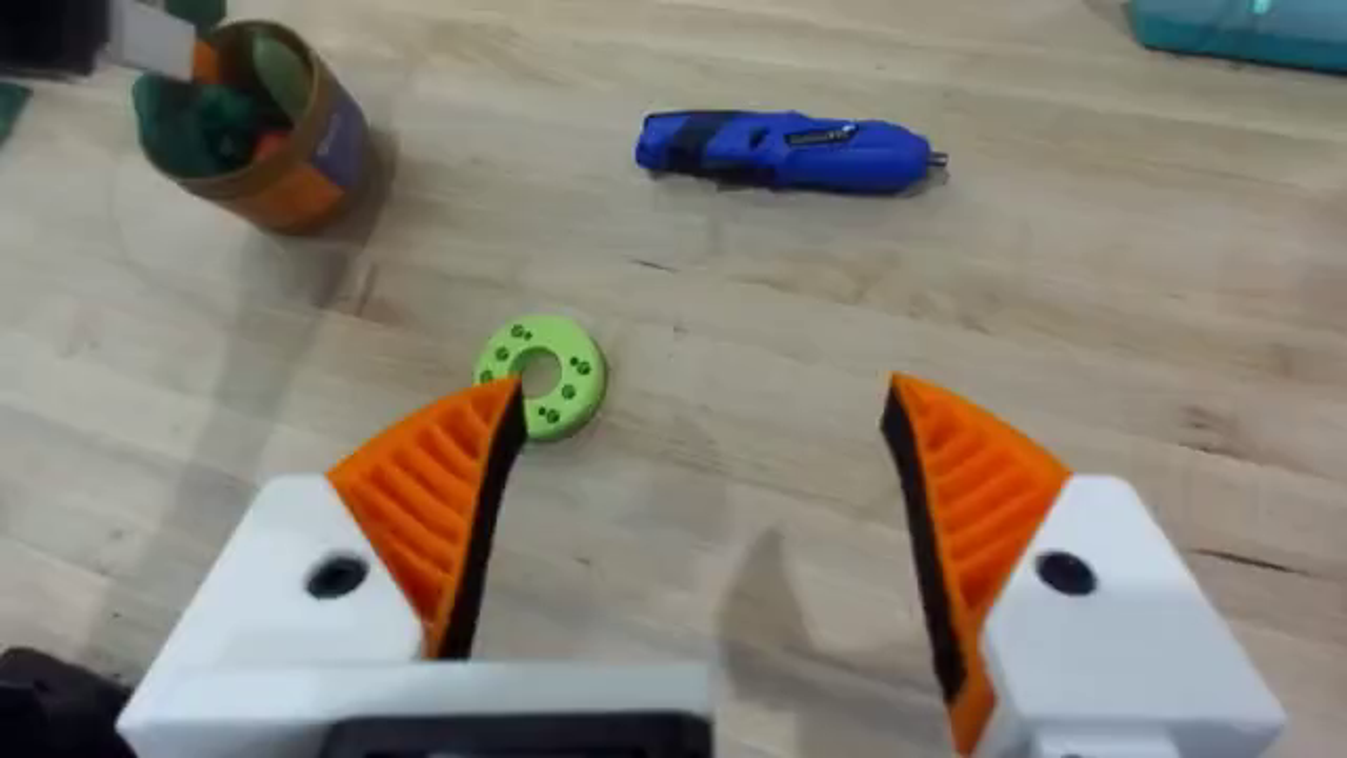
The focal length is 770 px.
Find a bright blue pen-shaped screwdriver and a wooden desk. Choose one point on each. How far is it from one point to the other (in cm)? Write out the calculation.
Bright blue pen-shaped screwdriver: pixel (783, 150), depth ≈ 52.9 cm
Wooden desk: pixel (1095, 295), depth ≈ 50.4 cm
Offset across the image ≈ 22.5 cm
Depth offset = 52.9 − 50.4 = 2.5 cm
Distance = √(offset across the image² + depth offset²) = √(22.5² + 2.5²) = 22.6 cm
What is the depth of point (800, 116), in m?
0.539
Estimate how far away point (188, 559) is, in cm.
55.4
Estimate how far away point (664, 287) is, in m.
0.558
